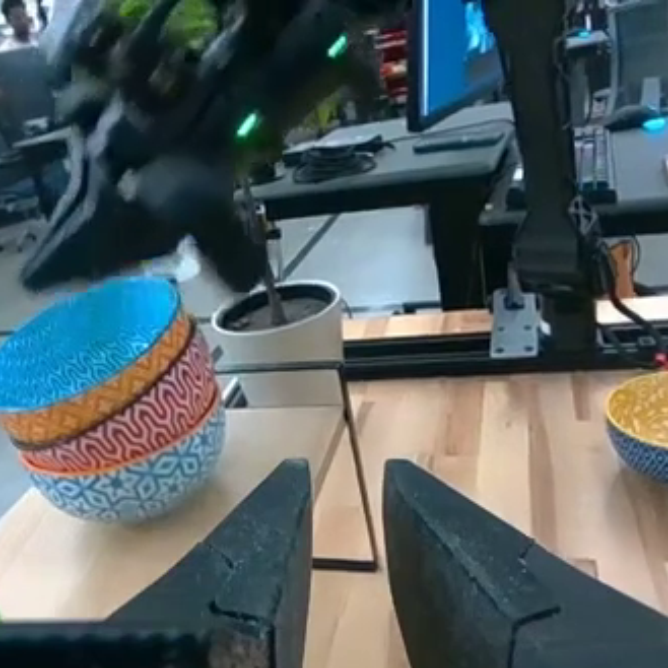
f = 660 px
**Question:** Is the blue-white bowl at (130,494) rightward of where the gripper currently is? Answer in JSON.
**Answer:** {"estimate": false}

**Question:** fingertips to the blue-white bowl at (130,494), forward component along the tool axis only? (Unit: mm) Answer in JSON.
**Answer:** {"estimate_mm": 201}

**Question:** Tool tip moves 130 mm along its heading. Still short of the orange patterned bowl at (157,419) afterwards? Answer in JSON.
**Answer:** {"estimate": true}

